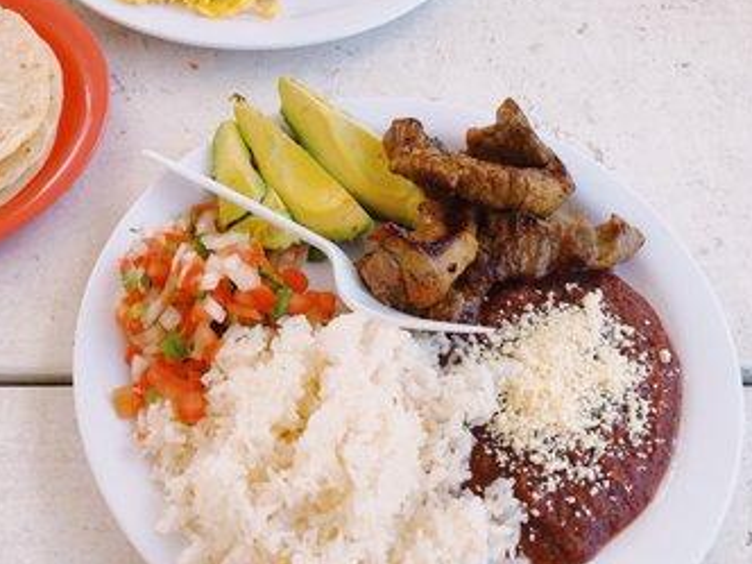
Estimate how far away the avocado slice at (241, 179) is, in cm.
39.6
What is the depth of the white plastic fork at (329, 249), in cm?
36.8
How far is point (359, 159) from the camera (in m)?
0.403
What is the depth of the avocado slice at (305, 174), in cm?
39.6
